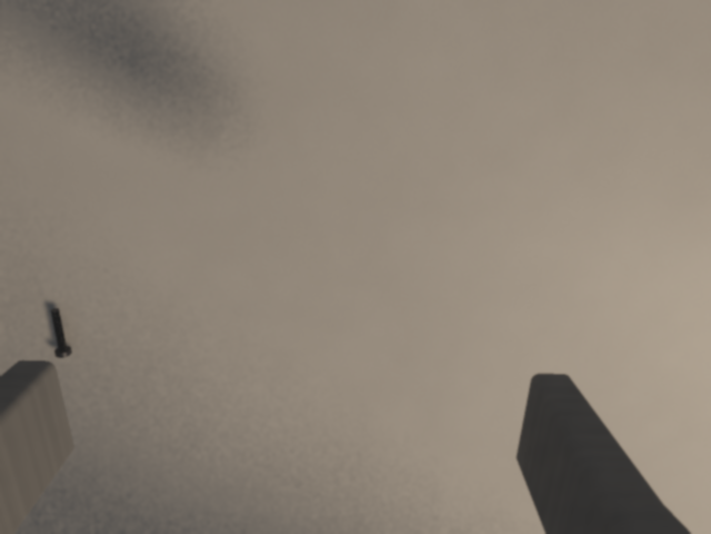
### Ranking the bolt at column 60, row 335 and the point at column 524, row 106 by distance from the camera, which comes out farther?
the bolt at column 60, row 335

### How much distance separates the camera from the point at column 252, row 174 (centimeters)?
17.2 centimeters

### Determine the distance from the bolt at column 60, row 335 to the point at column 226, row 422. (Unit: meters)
0.070 meters

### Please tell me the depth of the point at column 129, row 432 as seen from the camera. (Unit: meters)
0.212 meters

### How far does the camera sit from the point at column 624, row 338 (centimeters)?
19.5 centimeters

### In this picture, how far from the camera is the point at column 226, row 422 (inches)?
8.3 inches

